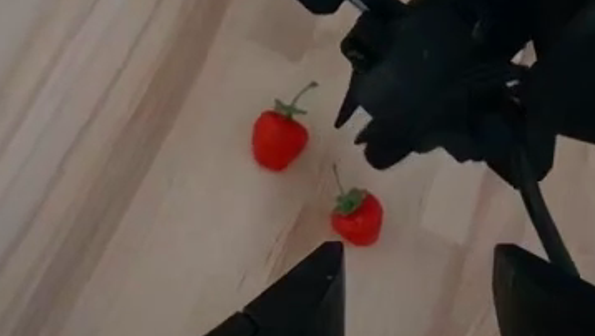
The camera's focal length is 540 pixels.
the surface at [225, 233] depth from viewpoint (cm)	40
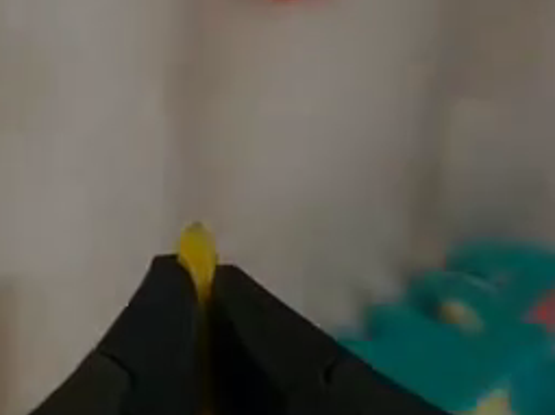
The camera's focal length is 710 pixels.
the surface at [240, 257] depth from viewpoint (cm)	33
